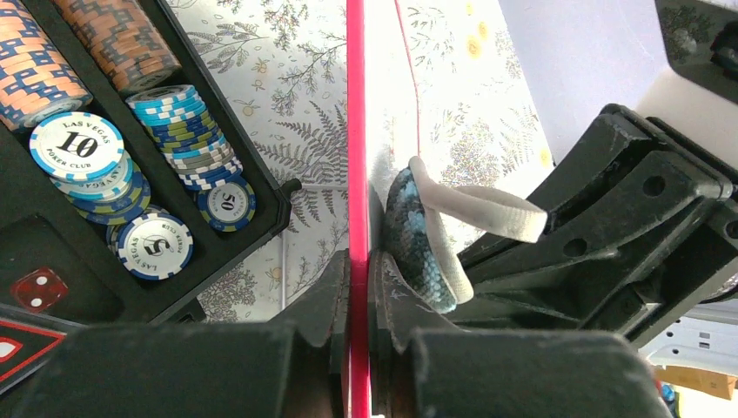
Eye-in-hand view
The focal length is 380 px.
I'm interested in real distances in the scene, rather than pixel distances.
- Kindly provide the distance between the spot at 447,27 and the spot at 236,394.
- 53.9cm
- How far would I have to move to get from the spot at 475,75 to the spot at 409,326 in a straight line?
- 51.8cm
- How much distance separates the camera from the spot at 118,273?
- 20.7cm
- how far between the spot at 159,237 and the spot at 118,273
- 2.9cm
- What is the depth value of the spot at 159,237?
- 22.2cm
